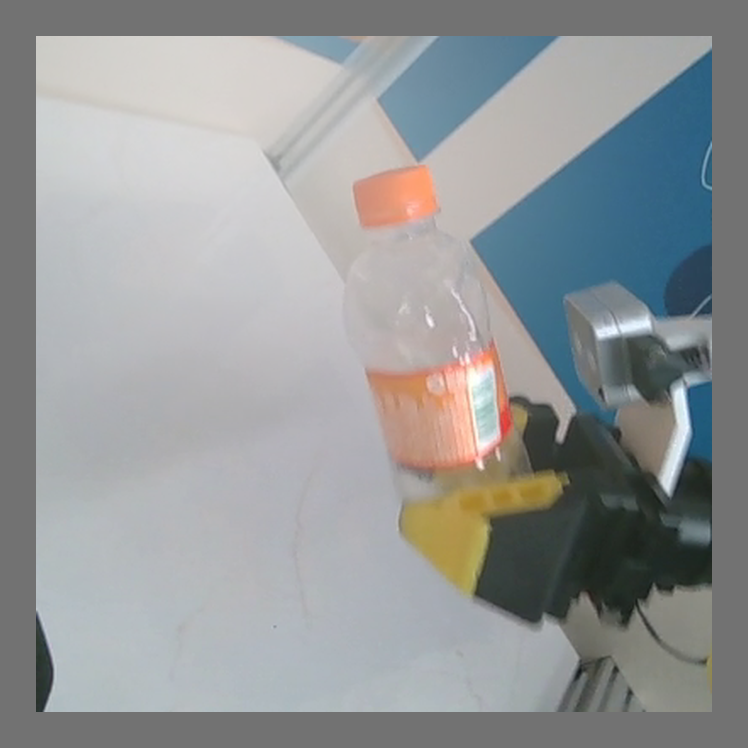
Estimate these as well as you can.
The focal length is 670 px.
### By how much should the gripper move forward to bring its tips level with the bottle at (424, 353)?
16.2 cm.

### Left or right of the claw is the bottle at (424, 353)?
Right.

